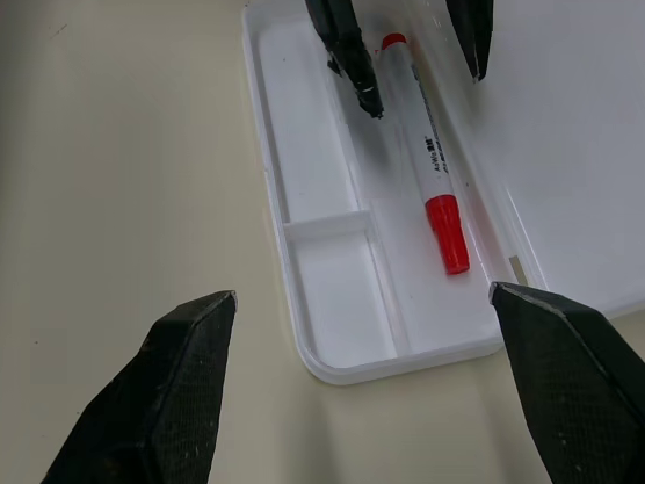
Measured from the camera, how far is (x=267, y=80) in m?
0.228

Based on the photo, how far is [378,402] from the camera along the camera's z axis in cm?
16.6

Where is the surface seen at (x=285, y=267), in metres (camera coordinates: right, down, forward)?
(-0.015, 0.010, 0.182)

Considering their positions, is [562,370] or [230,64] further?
[230,64]

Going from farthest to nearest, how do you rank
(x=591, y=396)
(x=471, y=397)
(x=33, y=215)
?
1. (x=33, y=215)
2. (x=471, y=397)
3. (x=591, y=396)

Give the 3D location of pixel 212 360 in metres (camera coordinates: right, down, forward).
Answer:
(-0.021, 0.023, 0.086)

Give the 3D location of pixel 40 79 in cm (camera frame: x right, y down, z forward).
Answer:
(-14.9, -8.6, 24.0)

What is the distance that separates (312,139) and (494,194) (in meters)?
0.085

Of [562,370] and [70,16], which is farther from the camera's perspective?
[70,16]

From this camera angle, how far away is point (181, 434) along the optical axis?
6.8 centimetres

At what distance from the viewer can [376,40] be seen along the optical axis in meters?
0.240

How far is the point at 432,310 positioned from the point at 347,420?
0.054 m

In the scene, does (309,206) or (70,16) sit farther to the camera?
(70,16)

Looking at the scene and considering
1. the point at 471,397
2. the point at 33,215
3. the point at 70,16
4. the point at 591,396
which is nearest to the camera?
the point at 591,396

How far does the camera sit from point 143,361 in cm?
6.9

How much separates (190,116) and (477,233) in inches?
5.66

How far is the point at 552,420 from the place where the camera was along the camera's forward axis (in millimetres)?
77

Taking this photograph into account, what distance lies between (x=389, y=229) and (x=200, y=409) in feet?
0.442

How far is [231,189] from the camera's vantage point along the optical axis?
0.204 m

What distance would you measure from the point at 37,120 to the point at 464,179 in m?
0.210

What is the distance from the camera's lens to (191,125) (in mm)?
219

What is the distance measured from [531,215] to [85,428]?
0.178 metres

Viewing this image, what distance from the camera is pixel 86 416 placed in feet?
0.198
